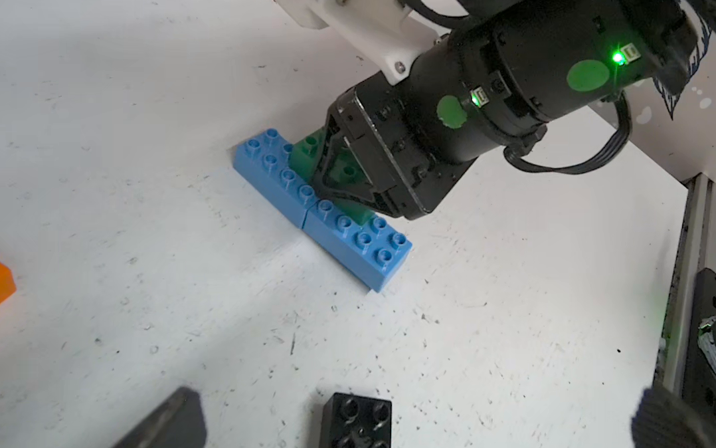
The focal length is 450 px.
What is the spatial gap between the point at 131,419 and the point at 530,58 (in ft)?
0.74

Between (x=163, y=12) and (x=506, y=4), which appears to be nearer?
(x=506, y=4)

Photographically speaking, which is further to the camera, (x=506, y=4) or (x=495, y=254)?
(x=495, y=254)

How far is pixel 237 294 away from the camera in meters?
0.27

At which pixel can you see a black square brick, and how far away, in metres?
(355, 439), 0.229 metres

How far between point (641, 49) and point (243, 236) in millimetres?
236

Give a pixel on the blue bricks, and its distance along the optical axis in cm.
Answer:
(375,249), 29.5 cm

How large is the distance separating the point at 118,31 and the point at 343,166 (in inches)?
8.46

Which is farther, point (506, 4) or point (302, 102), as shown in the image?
point (302, 102)

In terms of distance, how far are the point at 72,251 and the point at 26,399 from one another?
0.221 feet

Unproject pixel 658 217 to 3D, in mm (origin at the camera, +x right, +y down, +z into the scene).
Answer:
(339, -6, 467)

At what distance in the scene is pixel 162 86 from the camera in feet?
1.10

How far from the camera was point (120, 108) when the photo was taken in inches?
12.37

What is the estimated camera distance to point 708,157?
554 mm

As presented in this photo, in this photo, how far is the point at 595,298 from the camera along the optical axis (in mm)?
367

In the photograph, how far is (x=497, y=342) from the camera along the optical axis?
31.2cm

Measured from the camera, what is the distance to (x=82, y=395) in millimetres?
228

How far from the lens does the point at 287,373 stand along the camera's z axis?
26.0 centimetres

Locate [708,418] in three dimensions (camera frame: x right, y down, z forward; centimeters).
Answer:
(25.9, 13.4, 32.1)
